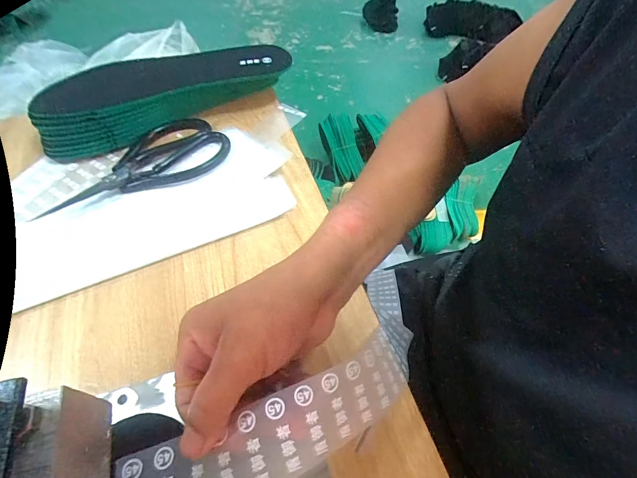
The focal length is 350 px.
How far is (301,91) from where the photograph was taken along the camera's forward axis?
59.83 inches

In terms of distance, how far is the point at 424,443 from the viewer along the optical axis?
22.1 centimetres

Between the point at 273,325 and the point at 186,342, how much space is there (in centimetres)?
5.2

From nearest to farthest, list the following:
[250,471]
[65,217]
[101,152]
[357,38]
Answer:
[250,471]
[65,217]
[101,152]
[357,38]

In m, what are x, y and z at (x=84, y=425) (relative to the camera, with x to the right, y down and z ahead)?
(-0.105, 0.084, 0.156)

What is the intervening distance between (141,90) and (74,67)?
1.50 meters

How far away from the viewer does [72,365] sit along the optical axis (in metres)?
0.26

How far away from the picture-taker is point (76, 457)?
14.5 centimetres

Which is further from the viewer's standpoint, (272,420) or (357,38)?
(357,38)

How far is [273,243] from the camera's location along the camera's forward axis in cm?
31.4

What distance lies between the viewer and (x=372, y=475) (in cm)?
21.2

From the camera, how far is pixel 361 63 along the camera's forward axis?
1.67 metres

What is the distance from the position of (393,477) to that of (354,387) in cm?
6.5

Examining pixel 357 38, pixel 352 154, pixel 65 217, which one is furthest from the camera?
pixel 357 38

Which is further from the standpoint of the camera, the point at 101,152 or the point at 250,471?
the point at 101,152

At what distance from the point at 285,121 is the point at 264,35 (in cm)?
159.2

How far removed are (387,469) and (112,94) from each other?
0.49 m

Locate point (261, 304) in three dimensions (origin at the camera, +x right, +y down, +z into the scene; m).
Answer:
(-0.031, 0.035, 0.189)

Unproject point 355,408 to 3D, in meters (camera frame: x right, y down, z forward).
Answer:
(0.021, 0.096, 0.199)

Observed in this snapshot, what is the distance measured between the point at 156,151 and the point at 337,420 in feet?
1.04

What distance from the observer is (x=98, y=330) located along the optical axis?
272 mm

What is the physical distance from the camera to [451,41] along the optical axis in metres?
1.71
